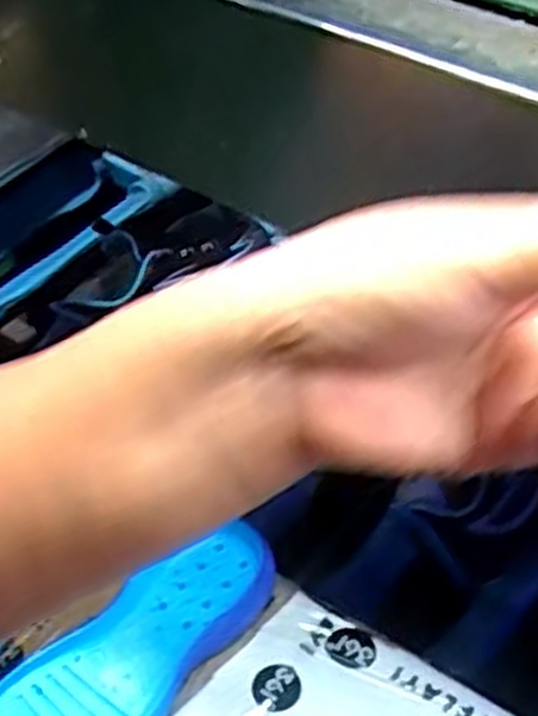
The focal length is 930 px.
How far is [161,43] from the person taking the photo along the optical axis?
1.312 feet

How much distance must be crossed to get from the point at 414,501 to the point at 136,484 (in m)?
0.472

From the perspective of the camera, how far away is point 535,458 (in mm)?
258

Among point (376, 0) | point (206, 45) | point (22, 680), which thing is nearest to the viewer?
point (376, 0)

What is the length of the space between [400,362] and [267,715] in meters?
0.407

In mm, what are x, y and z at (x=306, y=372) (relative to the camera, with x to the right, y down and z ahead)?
(10, 4, 252)

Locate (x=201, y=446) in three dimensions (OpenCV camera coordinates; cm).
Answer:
(-1.9, 2.5, 26.1)

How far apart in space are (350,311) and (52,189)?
3.027 ft

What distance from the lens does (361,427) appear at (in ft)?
0.842

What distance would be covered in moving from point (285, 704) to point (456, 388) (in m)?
0.389

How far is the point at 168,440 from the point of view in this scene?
0.863 feet

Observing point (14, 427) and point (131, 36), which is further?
point (131, 36)

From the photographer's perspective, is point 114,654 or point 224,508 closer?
point 224,508

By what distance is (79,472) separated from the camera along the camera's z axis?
26.9cm

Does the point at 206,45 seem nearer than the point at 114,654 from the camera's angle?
Yes

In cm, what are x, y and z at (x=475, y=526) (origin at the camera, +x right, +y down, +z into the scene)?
(16.1, 13.2, 72.1)

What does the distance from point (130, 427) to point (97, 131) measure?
233 millimetres

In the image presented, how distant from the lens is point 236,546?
2.126 ft

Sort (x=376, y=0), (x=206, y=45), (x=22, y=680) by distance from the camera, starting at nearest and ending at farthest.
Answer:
(x=376, y=0)
(x=206, y=45)
(x=22, y=680)

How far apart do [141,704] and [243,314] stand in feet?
1.337

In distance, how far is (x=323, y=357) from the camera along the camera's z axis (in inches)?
9.80

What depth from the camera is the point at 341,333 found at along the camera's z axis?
244 millimetres

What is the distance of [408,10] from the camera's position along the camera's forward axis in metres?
0.350
